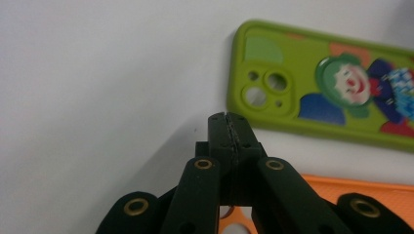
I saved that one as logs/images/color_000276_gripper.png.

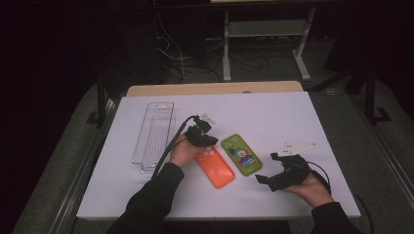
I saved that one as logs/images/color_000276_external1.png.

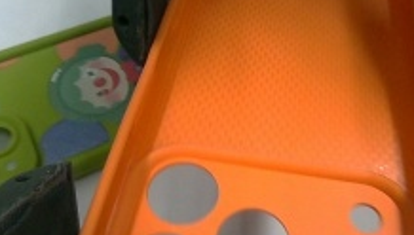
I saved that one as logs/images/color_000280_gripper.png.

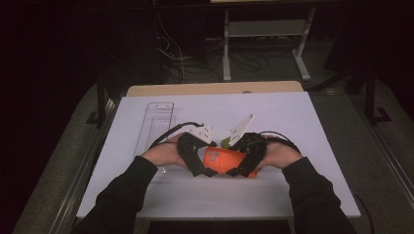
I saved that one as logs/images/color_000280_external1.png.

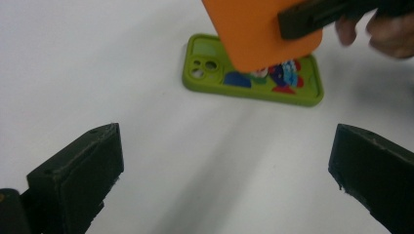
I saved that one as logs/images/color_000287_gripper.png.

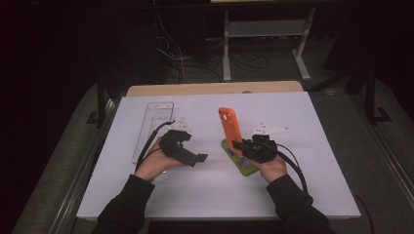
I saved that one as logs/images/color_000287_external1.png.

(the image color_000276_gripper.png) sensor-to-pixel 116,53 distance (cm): 13.7
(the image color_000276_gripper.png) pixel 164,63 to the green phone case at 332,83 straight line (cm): 10.8
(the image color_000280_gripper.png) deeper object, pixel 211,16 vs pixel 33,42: pixel 33,42
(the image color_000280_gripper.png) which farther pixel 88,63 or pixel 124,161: pixel 88,63
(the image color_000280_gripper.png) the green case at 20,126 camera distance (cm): 19.3
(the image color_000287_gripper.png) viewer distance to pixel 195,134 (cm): 19.5
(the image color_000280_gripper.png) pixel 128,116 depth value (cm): 10.2
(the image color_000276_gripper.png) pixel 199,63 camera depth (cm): 14.1
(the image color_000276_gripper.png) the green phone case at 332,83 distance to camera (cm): 13.4
